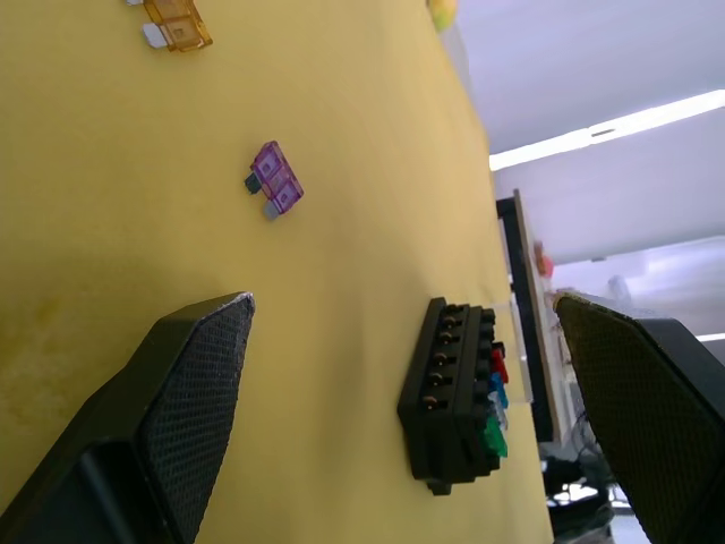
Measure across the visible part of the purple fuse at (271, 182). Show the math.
True span: about 1.7 cm
Edges: (257, 156), (287, 211)
Span in pixels = sqrt((287 - 257)^2 + (211 - 156)^2) = 63 px
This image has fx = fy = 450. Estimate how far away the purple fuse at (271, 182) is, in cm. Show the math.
Distance = focal length * true span / span in pixels = 450 * 1.7 / 63 = 12.1 cm
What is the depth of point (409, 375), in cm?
19.6
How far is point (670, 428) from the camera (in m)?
0.062
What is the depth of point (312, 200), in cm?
14.7
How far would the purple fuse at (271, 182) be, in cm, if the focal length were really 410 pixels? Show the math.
Distance = focal length * true span / span in pixels = 410 * 1.7 / 63 = 11.1 cm
